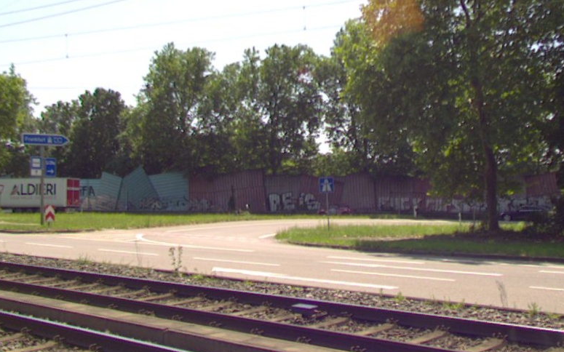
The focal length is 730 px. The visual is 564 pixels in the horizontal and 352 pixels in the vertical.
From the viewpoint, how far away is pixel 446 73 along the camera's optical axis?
2471cm

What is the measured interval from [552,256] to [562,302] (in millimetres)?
9956

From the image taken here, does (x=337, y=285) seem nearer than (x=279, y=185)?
Yes

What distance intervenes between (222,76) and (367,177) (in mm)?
19834

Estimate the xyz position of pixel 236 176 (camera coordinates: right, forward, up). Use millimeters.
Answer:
(-4761, 76840, -78)

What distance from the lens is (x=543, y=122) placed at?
26.2 m

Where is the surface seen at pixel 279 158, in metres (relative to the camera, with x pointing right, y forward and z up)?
(-0.17, 74.19, 1.74)

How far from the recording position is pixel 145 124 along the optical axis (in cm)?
7708

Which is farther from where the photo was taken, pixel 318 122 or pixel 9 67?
pixel 318 122

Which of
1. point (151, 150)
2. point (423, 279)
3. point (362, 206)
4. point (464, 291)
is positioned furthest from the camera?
point (151, 150)

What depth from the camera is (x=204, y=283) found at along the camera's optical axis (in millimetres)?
11795

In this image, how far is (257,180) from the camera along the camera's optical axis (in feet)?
250

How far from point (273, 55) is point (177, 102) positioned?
11.6 meters

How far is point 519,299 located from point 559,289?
1669 mm

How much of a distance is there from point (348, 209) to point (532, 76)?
42.6 m

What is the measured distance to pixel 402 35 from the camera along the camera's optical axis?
25.3 metres

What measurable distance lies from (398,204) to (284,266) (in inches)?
2251

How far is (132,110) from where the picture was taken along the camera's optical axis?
80301mm

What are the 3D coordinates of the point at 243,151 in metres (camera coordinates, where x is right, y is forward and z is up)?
(-3.84, 73.30, 2.36)

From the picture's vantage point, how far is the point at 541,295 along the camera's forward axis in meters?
10.4

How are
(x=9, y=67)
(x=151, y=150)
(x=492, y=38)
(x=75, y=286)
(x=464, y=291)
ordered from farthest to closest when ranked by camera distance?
(x=151, y=150), (x=9, y=67), (x=492, y=38), (x=75, y=286), (x=464, y=291)

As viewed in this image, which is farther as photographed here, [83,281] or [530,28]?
[530,28]

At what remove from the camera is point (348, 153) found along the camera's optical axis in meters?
73.2
